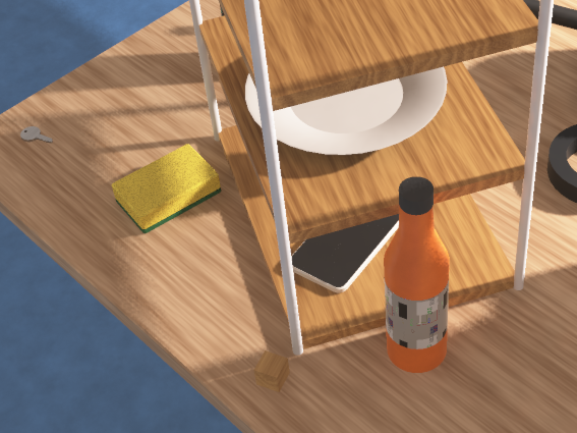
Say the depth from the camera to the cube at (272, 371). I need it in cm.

Close to 110.3cm.

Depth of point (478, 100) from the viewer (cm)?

About 111.9cm from the camera.

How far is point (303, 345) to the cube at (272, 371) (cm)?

I'd say 5.6cm.

